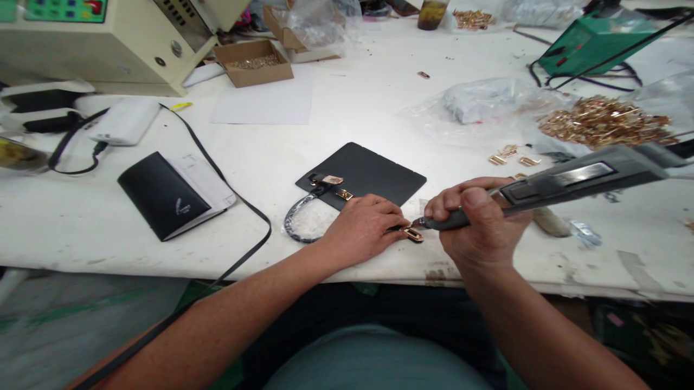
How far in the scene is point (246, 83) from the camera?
426 mm

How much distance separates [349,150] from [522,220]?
0.975 ft

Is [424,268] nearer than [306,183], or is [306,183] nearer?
[424,268]

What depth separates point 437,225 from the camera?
7.92 inches

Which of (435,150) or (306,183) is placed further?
(435,150)

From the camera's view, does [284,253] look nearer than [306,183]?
Yes

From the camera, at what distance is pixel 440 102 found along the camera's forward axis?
39.6cm

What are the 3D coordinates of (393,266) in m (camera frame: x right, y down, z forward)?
(0.059, 0.140, 0.255)

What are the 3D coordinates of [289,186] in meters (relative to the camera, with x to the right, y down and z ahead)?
(-0.120, -0.023, 0.316)

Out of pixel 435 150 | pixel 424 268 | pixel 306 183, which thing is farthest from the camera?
pixel 435 150

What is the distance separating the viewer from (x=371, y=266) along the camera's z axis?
255 millimetres

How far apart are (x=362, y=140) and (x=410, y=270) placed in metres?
0.328

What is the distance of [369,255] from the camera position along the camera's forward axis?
0.686ft

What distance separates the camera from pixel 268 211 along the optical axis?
0.977 ft

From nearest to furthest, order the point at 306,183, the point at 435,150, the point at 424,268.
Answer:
the point at 424,268, the point at 306,183, the point at 435,150

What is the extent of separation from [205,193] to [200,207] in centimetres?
5.0

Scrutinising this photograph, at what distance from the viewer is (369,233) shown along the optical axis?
8.07 inches

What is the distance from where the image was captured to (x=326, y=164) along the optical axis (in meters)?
0.338

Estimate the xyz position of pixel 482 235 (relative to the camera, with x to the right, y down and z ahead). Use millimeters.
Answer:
(108, 45, 144)

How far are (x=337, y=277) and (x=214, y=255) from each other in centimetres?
19.5

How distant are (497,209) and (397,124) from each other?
331 millimetres

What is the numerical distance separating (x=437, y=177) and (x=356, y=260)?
24.7 cm

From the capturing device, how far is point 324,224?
0.285 m
